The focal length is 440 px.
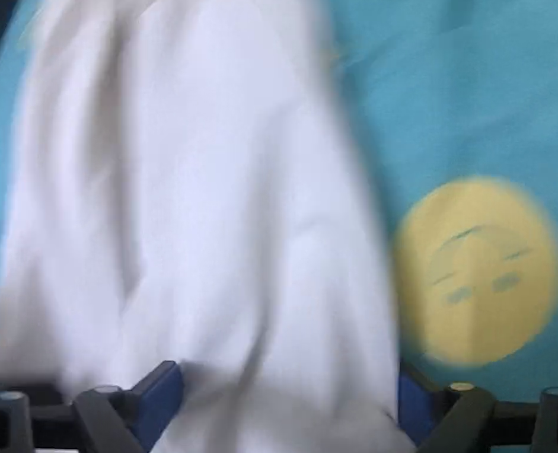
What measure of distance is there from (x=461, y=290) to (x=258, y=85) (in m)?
0.132

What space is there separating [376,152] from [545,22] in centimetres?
12.4

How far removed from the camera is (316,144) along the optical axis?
0.175 metres

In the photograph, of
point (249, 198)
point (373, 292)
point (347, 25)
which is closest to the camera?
point (373, 292)

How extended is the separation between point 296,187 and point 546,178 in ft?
0.352

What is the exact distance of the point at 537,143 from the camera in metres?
0.166

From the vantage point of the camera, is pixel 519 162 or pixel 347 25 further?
pixel 347 25

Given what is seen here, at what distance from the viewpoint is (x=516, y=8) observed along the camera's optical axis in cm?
19.1

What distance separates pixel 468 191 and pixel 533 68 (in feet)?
0.251

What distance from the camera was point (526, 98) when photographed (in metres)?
0.174

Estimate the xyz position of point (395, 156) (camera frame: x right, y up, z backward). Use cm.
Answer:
(5.1, 3.1, -18.7)

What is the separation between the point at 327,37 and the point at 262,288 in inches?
5.39

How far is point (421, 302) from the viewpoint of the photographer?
0.168m

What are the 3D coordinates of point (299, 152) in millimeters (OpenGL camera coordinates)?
(8, 30, -175)

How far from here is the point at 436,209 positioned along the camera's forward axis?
0.175m

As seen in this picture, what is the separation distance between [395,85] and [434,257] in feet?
0.272

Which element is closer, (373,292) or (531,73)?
(373,292)

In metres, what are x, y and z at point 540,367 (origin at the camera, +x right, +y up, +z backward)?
(0.102, -0.053, -0.142)

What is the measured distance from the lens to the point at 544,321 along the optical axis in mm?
147

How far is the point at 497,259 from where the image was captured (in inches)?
6.32

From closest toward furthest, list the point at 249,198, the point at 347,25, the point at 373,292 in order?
the point at 373,292, the point at 249,198, the point at 347,25

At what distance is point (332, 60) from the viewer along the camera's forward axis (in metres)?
0.209

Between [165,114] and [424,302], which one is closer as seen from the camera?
[424,302]
